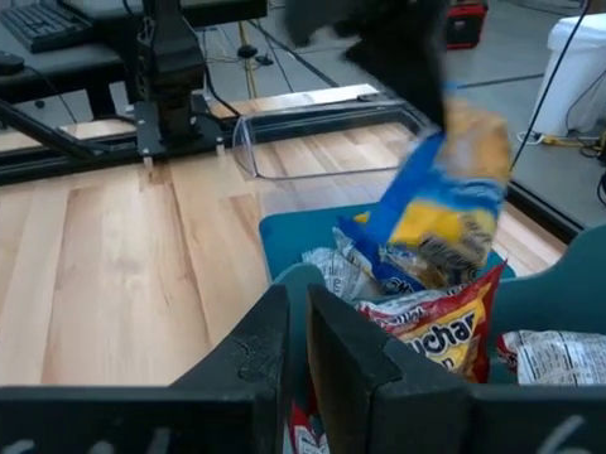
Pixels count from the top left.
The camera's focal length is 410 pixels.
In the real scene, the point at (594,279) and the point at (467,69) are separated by 344 cm, point to point.
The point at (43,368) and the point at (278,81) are 306 cm apart.
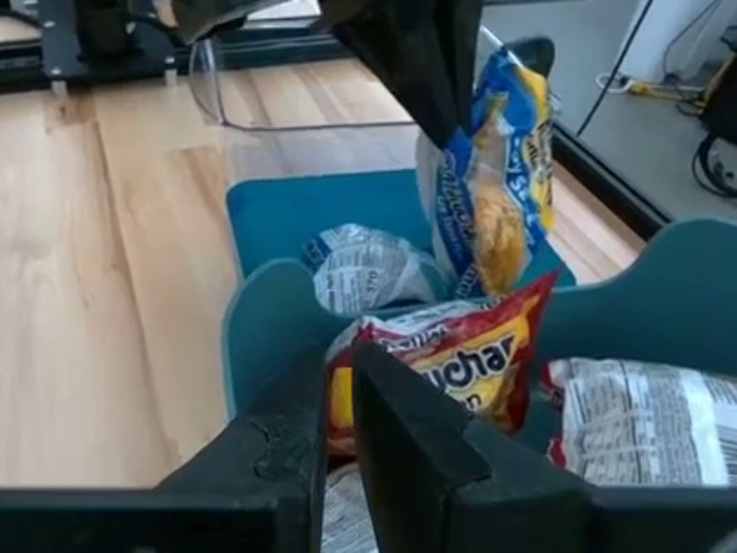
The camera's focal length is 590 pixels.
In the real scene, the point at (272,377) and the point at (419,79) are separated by 15 cm, point to point.
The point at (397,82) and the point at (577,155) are 33 cm apart.
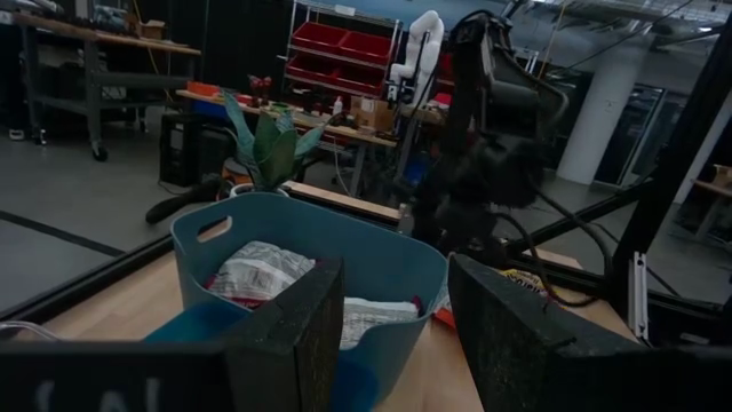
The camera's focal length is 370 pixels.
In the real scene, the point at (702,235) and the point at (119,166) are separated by 586 cm, point to point.
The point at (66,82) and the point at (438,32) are 301 cm apart.
